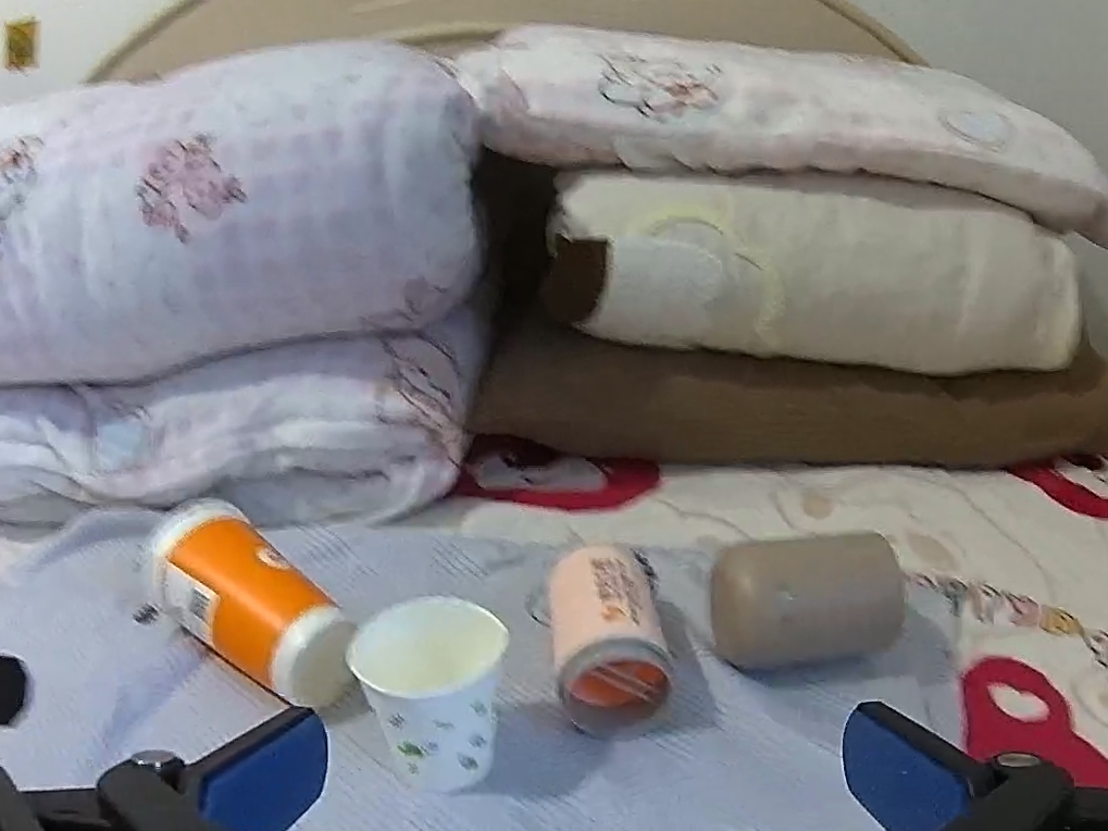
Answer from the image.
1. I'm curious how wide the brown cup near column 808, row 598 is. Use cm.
7.5 cm
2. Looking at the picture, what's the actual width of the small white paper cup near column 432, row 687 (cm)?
6.3 cm
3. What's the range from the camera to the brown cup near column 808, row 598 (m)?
0.439 m
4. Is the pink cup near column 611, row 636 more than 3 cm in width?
Yes
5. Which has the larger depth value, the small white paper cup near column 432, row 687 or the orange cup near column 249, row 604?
The orange cup
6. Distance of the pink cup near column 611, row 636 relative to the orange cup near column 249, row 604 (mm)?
200 mm
